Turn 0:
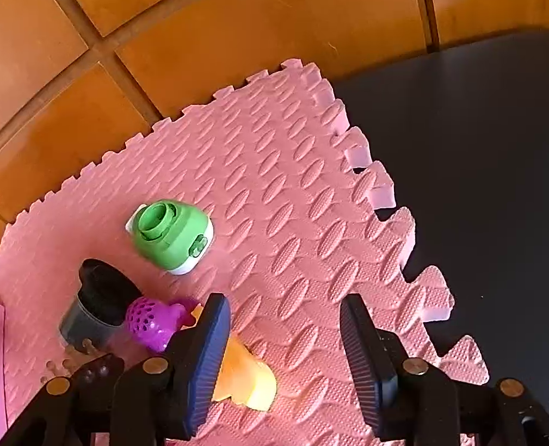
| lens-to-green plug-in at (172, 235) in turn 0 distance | 8.6 in |
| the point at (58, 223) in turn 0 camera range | 14.6 in |
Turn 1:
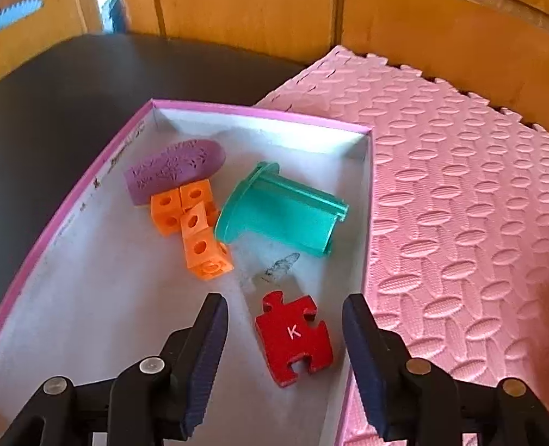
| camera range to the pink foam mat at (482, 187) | 9.3 in |
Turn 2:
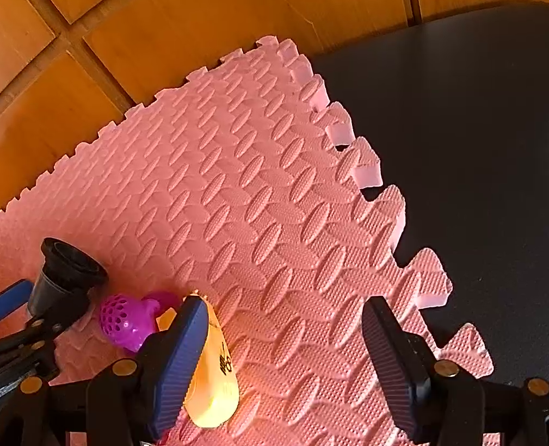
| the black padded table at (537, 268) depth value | 5.2 in |
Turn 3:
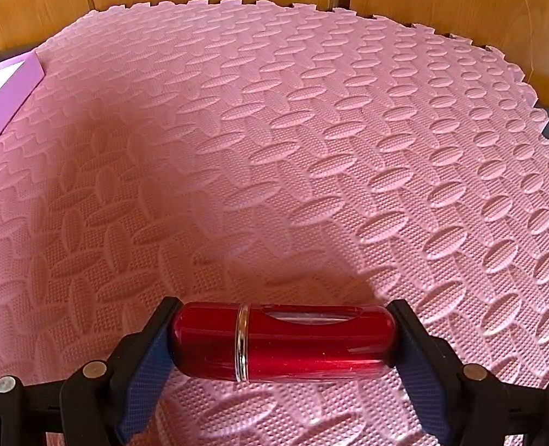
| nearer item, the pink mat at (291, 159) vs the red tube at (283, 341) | The red tube |
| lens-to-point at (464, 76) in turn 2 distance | 8.9 in |
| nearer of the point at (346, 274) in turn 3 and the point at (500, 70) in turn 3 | The point at (346, 274) in turn 3 |
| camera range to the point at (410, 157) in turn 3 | 6.8 in |
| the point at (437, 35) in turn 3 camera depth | 11.2 in |
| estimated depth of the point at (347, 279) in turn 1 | 7.3 in |
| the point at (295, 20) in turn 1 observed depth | 16.1 in |
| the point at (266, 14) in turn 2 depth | 12.7 in |
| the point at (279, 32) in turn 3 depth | 10.6 in |
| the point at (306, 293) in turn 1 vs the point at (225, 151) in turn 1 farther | The point at (225, 151) in turn 1 |
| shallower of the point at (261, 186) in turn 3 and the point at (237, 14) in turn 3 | The point at (261, 186) in turn 3 |
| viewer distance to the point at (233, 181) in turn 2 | 9.4 in |
